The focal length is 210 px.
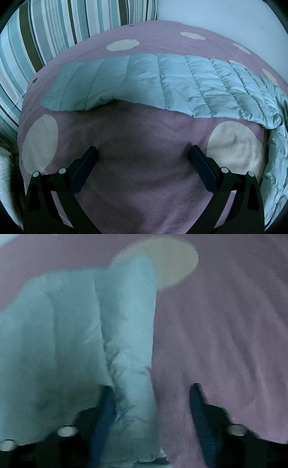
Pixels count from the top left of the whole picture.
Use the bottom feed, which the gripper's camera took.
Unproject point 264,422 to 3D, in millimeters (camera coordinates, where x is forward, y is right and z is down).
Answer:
(131, 88, 54)

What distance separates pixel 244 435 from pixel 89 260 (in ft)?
0.988

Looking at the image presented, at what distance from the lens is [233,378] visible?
6.10 inches

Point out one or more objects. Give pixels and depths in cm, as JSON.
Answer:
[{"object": "blanket", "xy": [287, 332], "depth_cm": 15.6}, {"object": "jacket", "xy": [28, 349], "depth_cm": 20.8}]

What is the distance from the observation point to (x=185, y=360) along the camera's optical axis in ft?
0.573

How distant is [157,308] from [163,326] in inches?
0.94

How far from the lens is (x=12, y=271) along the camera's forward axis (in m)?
0.370

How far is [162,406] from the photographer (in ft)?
0.531

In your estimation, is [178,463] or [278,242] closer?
[178,463]

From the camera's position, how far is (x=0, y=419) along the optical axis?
0.584 feet

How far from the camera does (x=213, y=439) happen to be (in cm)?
7.4

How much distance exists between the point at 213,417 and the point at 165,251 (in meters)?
0.227

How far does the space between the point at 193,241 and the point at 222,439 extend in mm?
249

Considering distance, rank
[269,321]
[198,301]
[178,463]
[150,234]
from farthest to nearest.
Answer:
[150,234]
[198,301]
[269,321]
[178,463]

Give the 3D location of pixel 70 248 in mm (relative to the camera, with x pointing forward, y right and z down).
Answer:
(326, -132, -179)

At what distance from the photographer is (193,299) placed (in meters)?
0.201

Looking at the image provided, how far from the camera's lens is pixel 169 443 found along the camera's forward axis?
147mm

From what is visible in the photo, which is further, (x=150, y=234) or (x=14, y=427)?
(x=150, y=234)
